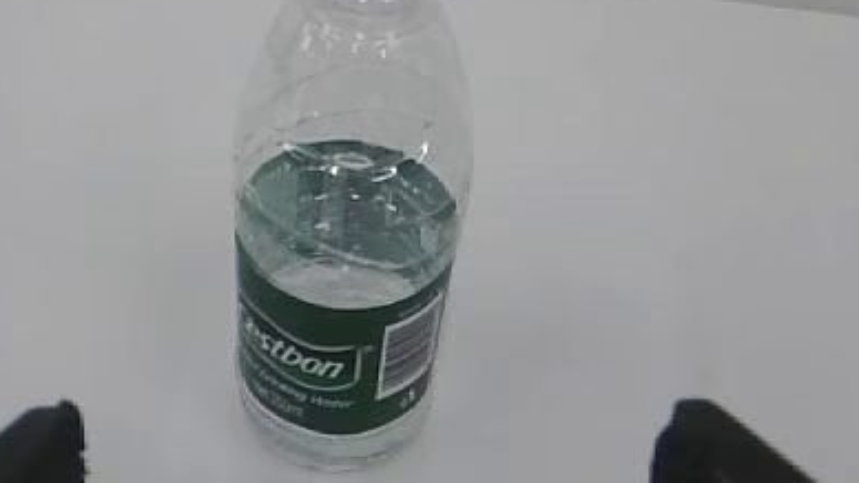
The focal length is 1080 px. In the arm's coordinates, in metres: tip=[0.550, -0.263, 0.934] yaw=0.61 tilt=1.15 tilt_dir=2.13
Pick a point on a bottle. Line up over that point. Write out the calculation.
Bottle: pixel (344, 340)
Where the gripper would land: below the image
Error right in the image: about 0.010 m
Error up in the image: about 0.093 m
Image right, in the arm's axes = (cos(yaw), sin(yaw)) = (cos(0.61), sin(0.61)) = (0.820, 0.573)
Image up, in the arm's axes = (-sin(yaw), cos(yaw)) = (-0.573, 0.820)
Move = error right * image right + error up * image up = 0.010 * (0.820, 0.573) + 0.093 * (-0.573, 0.820) = (-0.045, 0.082) m
Goal = tip + move = (0.550, -0.263) + (-0.045, 0.082) = (0.505, -0.181) m
Length of the move = sqrt((-0.045)^2 + 0.082^2) = 0.094 m
Already lined up (within 0.02 m)? 0.094 >= 0.02, so no
